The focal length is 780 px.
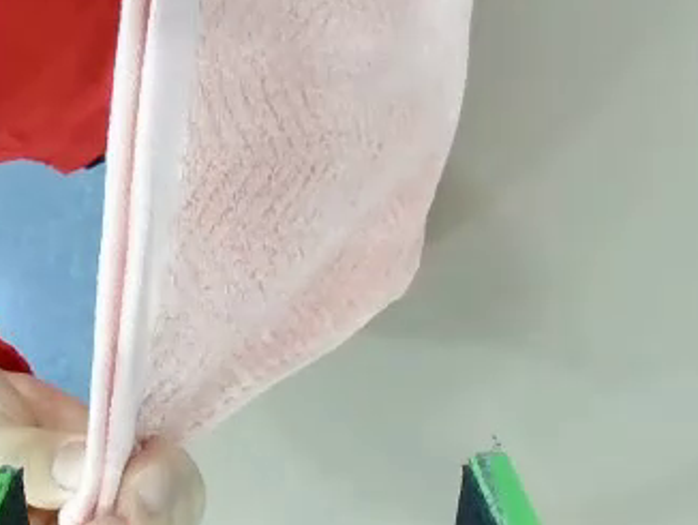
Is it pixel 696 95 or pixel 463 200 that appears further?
pixel 463 200

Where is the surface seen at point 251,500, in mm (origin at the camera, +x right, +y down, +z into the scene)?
(-85, 216, 680)

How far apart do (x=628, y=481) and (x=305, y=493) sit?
10.82 inches

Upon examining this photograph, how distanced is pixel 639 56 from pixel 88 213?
61.24 inches

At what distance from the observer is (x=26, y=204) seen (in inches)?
74.83

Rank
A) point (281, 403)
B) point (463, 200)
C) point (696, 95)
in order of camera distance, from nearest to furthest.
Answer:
point (696, 95), point (463, 200), point (281, 403)

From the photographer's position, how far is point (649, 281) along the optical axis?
1.730 feet

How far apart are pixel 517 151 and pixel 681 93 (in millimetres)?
127

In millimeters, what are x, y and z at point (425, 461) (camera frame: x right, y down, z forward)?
(63, 159, 610)

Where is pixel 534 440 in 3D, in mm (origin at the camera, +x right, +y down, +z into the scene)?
(143, 134, 574)

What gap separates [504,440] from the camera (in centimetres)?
58.3

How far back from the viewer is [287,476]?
662 millimetres

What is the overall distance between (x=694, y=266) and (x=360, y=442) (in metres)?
0.30

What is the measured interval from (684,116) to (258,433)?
433 mm

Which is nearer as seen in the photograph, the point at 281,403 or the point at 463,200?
the point at 463,200

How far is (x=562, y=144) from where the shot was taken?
538mm

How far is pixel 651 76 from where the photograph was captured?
507 mm

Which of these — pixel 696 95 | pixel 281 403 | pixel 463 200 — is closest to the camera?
pixel 696 95

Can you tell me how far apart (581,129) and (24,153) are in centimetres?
47.9

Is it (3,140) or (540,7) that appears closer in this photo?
(540,7)

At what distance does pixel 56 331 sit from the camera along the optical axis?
6.270 ft

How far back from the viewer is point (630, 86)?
0.51 m

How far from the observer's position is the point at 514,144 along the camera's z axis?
1.805 feet
